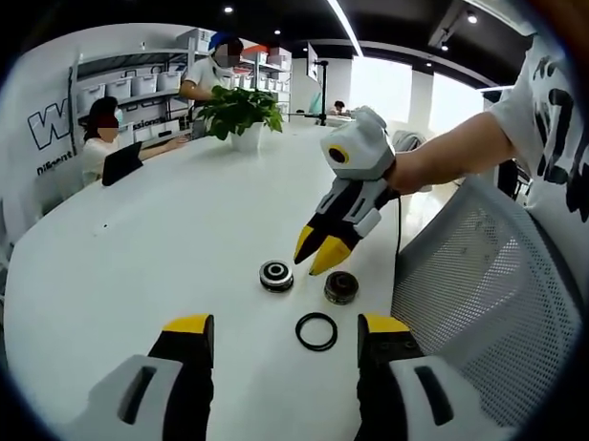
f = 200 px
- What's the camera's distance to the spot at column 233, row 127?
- 74 cm
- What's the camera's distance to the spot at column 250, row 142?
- 81 cm
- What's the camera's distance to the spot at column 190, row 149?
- 91 cm
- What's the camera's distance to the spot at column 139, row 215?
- 38 cm
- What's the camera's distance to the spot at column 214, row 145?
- 95 cm
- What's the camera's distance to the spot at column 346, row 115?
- 384 cm
